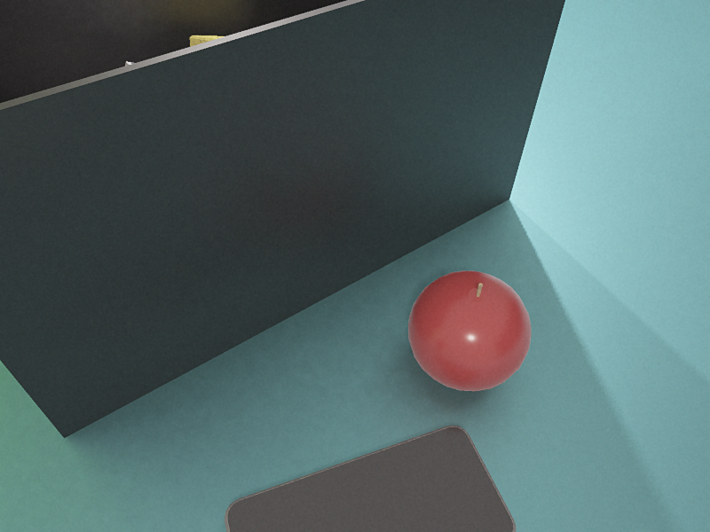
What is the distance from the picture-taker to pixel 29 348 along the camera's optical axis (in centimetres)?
30.5

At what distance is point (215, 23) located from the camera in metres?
0.568

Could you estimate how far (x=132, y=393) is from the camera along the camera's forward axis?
378mm

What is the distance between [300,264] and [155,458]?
0.154 m

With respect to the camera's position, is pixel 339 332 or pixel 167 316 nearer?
pixel 167 316

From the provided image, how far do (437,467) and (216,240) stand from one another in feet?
0.623

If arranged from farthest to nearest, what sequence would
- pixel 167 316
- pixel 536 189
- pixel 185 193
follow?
pixel 536 189 → pixel 167 316 → pixel 185 193

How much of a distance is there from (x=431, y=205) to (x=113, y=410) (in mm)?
271

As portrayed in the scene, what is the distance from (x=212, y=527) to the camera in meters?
0.331

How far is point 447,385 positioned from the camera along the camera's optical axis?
36.7 cm

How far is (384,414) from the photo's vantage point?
14.92 inches

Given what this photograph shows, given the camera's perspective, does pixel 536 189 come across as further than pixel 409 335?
Yes

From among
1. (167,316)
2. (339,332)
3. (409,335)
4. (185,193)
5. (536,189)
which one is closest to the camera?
(185,193)

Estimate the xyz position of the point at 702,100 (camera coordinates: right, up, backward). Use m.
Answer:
(0.385, 0.184, -0.638)

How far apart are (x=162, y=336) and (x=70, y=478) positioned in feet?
0.328

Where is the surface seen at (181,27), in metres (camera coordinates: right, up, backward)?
(-0.166, 0.229, -0.550)

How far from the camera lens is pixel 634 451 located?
14.33 inches

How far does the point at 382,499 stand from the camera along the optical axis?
334mm

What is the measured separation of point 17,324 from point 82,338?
3.8 cm

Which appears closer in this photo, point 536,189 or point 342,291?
point 342,291

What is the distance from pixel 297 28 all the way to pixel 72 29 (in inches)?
12.49

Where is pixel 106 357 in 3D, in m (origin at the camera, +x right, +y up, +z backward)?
(-0.148, -0.055, -0.343)

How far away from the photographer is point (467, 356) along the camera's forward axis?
34.4 centimetres
